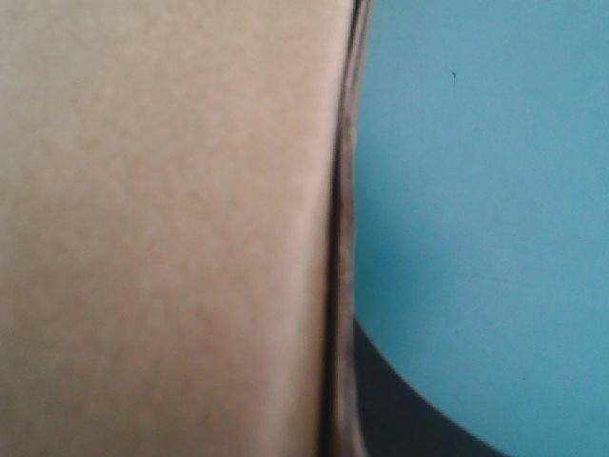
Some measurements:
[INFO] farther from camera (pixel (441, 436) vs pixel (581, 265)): pixel (581, 265)
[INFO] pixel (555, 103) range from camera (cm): 24.2
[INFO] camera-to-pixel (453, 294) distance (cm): 24.6
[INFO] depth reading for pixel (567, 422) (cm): 23.7
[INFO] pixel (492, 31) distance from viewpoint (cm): 24.7
